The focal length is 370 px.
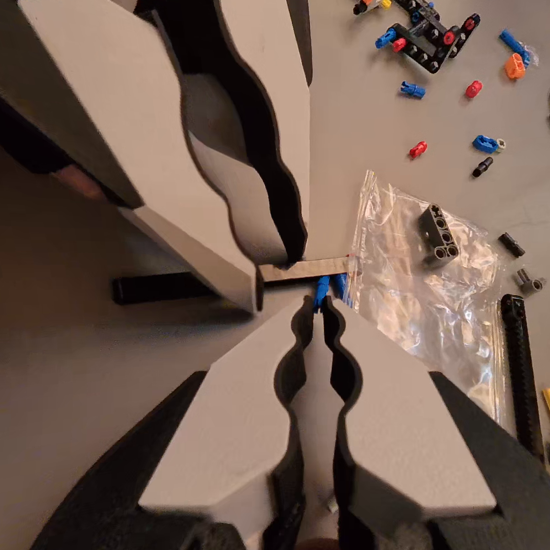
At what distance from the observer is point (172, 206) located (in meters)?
0.109

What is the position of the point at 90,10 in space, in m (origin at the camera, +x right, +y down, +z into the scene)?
(-0.036, -0.051, 0.090)

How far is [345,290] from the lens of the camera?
16.8 cm

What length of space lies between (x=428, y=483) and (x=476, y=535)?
11 mm

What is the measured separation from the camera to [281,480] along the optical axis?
0.211 feet

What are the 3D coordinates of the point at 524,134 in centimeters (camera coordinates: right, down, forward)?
(16.9, -9.2, 24.7)

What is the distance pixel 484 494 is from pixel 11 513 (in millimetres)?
136

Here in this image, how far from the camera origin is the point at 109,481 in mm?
66

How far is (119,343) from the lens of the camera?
142 millimetres

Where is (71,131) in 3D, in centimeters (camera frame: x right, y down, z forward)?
(-4.2, -2.9, 9.1)

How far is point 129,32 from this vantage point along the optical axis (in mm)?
95

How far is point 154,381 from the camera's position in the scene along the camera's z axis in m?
0.138

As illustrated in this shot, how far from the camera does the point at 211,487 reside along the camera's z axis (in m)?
0.062

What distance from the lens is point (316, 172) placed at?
196 millimetres
